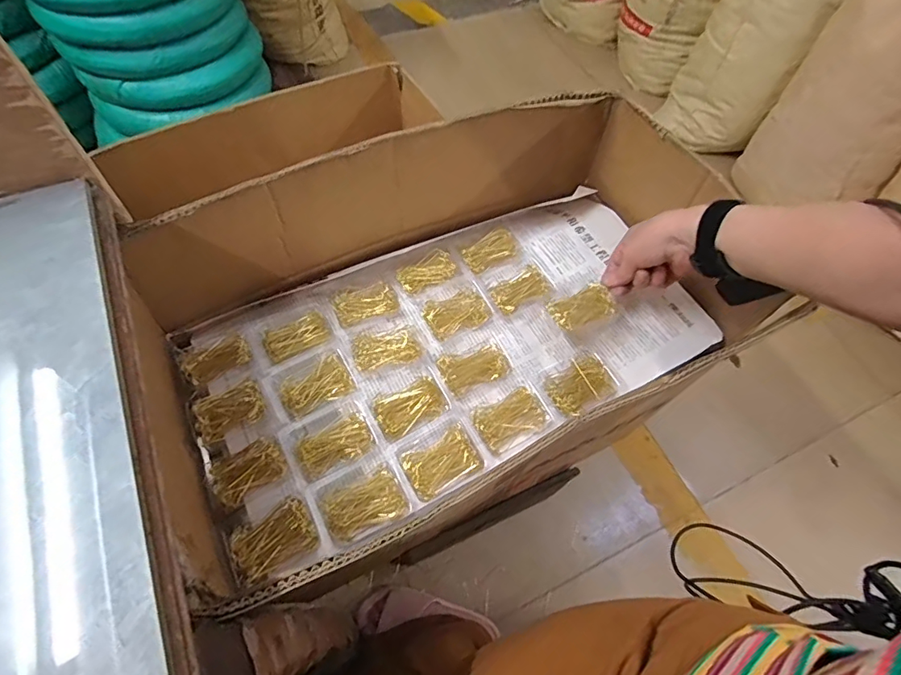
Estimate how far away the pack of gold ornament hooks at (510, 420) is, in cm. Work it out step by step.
Endpoints: (479, 435), (540, 400)
Real size ≈ 7.3 cm
Size in the image = sqrt((540 - 479)^2 + (435 - 400)^2) = 70 px
Focal length ≈ 490 px
Depth = focal length * real size / size in the image = 490 * 7.3 / 70 = 51.1 cm
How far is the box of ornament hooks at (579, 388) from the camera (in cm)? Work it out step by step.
Endpoints: (553, 403), (606, 367)
Real size ≈ 7.1 cm
Size in the image = sqrt((606 - 553)^2 + (403 - 367)^2) = 64 px
Depth = focal length * real size / size in the image = 490 * 7.1 / 64 = 54.4 cm
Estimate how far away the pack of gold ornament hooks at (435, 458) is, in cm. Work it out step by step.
Endpoints: (408, 482), (473, 444)
Real size ≈ 7.4 cm
Size in the image = sqrt((473 - 408)^2 + (482 - 444)^2) = 75 px
Depth = focal length * real size / size in the image = 490 * 7.4 / 75 = 48.3 cm
